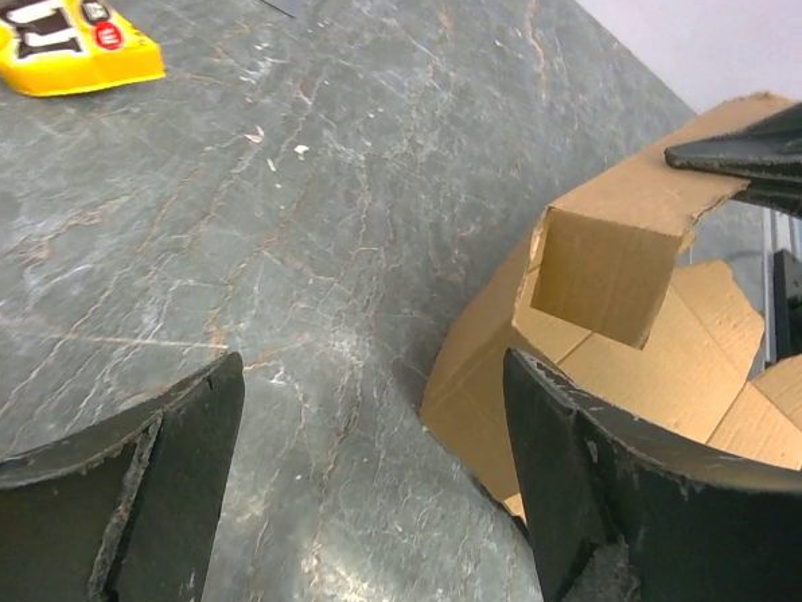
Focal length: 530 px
[request] Annotating this image, I draw a line starting at the yellow candy packet near (55,39) and ending at the gripper. Does it head right or left?
[reply] right
[request] Reading the photo right to left like a line of Arabic text, do you come to the box near (689,360) after or before the photo's centre?
[reply] before
[request] Which side of the image centre has room free of the yellow candy packet near (55,39), left or right?
[reply] right
